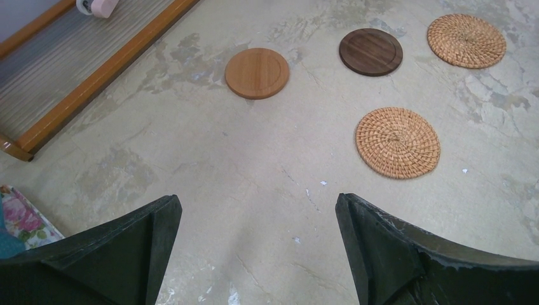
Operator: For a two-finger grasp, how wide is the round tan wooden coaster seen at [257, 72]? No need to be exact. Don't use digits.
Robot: eighty-nine millimetres
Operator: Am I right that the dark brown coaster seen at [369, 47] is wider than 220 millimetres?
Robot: no
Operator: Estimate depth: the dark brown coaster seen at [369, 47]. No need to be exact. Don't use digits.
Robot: three hundred ninety-four millimetres
